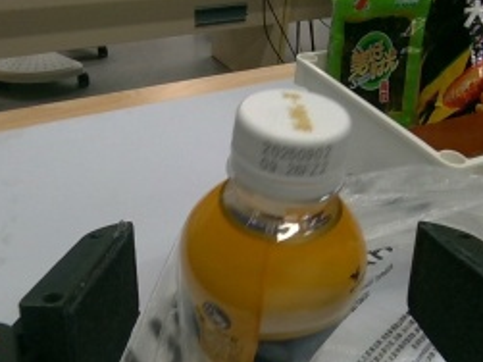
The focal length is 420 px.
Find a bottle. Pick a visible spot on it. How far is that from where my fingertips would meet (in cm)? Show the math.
Where the fingertips would meet: pixel (267, 252), depth ≈ 11.4 cm
Bottle: pixel (272, 241), depth ≈ 11.3 cm
Forward = object depth - fingertip depth = 11.3 - 11.4 = -0.1 cm
Right of the fingertips ≈ 0.1 cm
Down from the fingertips ≈ -0.3 cm
Distance = sqrt(forward^2 + right^2 + down^2) = sqrt((-0.1)^2 + 0.1^2 + (-0.3)^2) = 0.3 cm
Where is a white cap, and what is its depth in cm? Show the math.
Pixel: (291, 124)
Edge pixels: (233, 138), (345, 152)
Span in the image = sqrt((345 - 233)^2 + (152 - 138)^2) = 113 px
Real span ≈ 2.8 cm
Depth = focal length * real span / span in the image = 420 * 2.8 / 113 = 10.4 cm
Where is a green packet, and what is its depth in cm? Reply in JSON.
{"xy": [380, 20], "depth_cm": 37.0}
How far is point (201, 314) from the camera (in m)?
0.132
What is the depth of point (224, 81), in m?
0.526
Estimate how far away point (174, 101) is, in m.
0.471
